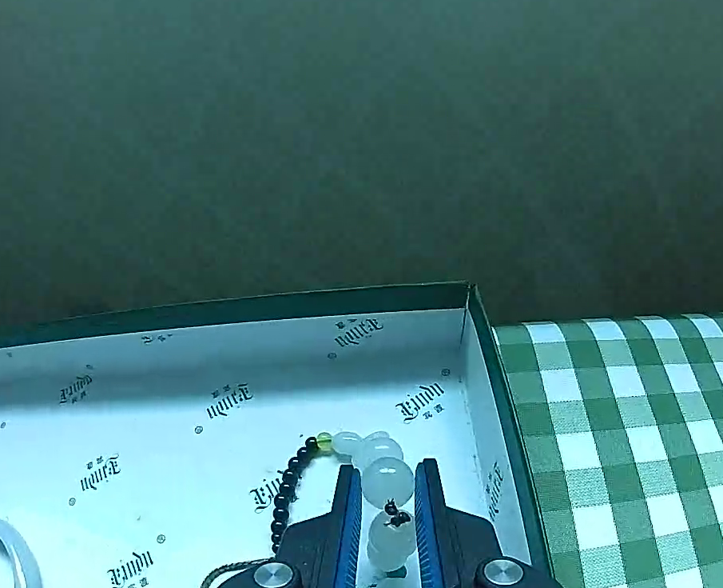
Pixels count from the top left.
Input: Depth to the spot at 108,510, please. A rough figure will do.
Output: 6 in
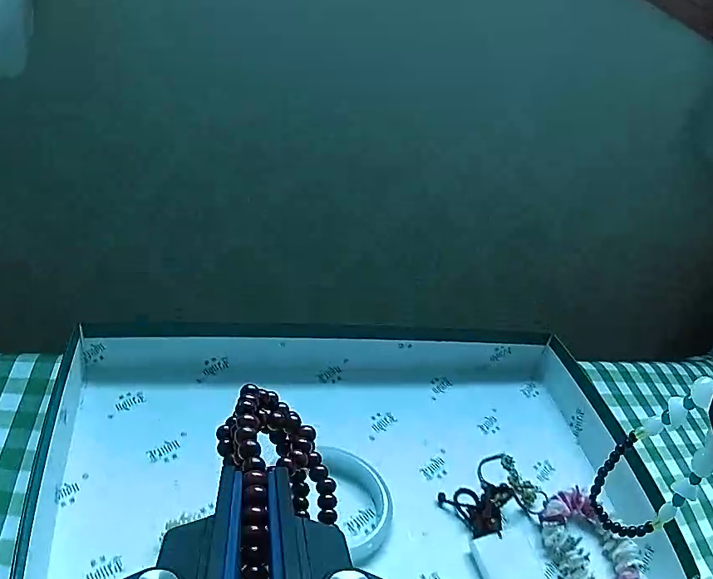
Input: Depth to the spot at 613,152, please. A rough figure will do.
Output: 22 in
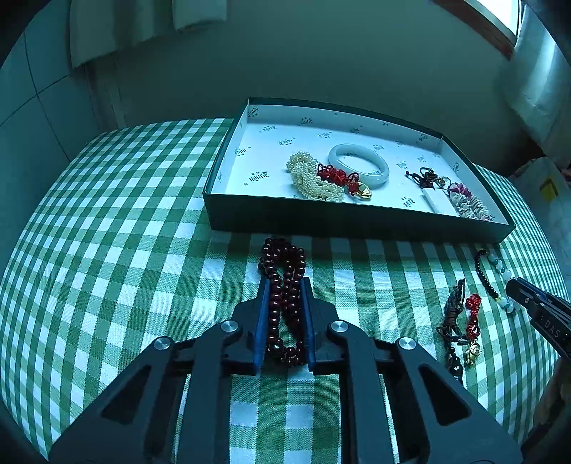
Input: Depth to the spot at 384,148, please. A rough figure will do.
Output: 10 in
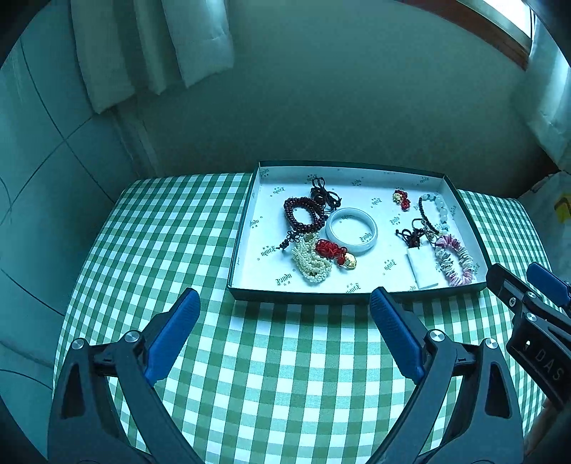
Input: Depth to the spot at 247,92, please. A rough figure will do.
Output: 19 in
